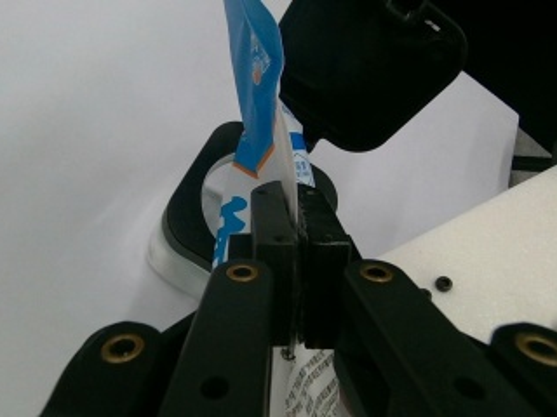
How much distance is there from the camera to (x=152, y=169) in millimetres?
247

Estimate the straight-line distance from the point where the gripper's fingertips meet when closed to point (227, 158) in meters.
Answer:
0.08

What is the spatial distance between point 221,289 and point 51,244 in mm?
181

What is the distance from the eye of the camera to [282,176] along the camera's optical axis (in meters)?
0.12

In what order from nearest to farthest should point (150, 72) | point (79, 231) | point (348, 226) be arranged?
point (79, 231) < point (150, 72) < point (348, 226)

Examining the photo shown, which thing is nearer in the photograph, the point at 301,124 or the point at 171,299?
the point at 301,124

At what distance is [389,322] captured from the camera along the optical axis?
0.06 m

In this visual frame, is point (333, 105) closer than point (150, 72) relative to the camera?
Yes

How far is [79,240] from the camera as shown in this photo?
212mm

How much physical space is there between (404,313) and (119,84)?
256 millimetres

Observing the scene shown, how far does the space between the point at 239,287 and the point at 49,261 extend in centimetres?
18.0

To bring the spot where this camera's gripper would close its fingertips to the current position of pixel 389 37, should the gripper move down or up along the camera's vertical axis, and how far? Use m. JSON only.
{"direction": "up", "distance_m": 0.072}

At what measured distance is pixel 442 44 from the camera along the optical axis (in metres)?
0.15

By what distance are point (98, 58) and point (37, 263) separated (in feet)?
0.49

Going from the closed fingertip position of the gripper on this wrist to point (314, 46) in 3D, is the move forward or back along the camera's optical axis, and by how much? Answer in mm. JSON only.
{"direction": "forward", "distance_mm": 56}

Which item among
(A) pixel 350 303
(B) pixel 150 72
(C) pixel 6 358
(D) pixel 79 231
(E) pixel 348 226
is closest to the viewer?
(A) pixel 350 303

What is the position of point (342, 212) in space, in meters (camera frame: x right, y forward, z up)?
(0.049, 0.301, -0.003)

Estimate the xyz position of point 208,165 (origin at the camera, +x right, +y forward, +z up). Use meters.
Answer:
(-0.033, 0.173, 0.020)

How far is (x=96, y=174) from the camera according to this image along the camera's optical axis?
9.03 inches

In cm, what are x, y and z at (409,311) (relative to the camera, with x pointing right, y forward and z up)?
(2.2, 6.6, -1.8)

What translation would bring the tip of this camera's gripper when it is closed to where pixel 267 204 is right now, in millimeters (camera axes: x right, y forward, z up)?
(-4, -12, 3)

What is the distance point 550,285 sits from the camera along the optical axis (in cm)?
11.9

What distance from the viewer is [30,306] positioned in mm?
191

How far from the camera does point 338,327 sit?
0.09 meters

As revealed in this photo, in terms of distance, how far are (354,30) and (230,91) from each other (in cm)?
15.5

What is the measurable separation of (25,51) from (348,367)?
27.8 cm

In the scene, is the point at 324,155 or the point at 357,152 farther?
the point at 324,155
